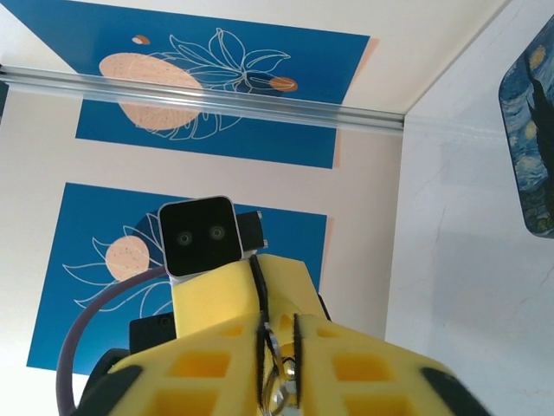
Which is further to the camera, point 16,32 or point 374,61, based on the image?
point 16,32

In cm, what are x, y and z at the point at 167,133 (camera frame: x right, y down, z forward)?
(-25.1, -17.3, 79.5)

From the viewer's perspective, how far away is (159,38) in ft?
1.974

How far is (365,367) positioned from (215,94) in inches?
30.69

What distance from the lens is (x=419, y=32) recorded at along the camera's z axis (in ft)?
1.628

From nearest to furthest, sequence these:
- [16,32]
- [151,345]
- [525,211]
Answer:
[151,345], [525,211], [16,32]

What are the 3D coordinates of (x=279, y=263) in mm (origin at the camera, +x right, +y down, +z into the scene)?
(2, 19, 110)

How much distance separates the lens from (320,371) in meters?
0.063

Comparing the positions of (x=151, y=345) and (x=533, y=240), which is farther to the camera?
(x=533, y=240)

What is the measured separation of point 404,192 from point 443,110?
0.178 m

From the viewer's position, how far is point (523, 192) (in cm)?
21.3

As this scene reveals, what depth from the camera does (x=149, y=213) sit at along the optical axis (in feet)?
2.530

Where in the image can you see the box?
(530, 147)

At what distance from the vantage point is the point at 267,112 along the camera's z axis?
787 millimetres

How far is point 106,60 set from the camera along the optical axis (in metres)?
0.699

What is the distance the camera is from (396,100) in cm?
70.4

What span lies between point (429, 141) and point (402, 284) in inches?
9.79

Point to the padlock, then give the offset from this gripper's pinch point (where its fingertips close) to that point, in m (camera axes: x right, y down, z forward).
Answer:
(282, 383), offset (0.001, 0.020, 0.009)

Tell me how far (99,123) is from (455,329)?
822 millimetres
